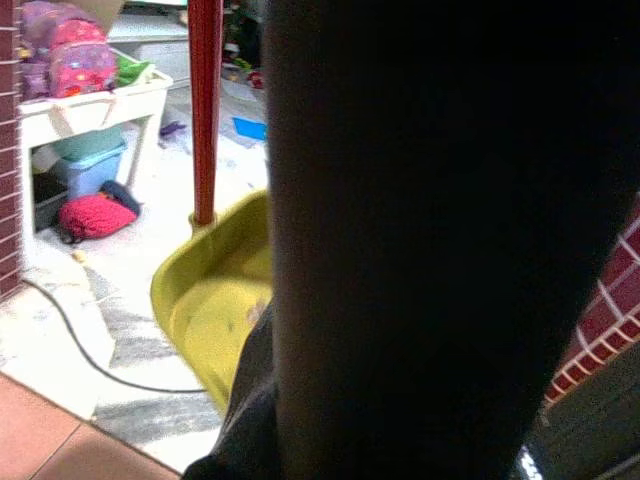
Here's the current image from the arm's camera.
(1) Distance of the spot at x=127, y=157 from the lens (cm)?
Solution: Approximately 123.9 cm
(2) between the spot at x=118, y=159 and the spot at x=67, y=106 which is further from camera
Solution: The spot at x=118, y=159
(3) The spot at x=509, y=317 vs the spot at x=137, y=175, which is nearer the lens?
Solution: The spot at x=509, y=317
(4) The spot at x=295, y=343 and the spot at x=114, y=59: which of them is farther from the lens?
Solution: The spot at x=114, y=59
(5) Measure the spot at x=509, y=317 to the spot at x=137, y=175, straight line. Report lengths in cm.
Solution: Approximately 131.9 cm
